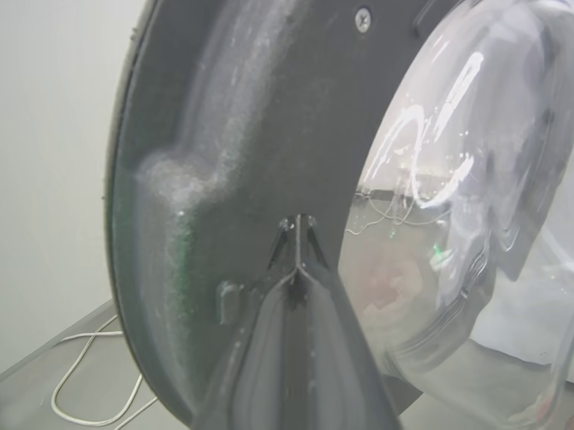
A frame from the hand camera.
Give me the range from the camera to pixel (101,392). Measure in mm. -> 721
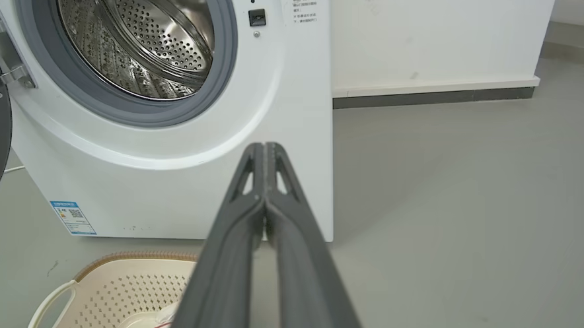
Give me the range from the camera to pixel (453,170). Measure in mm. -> 872
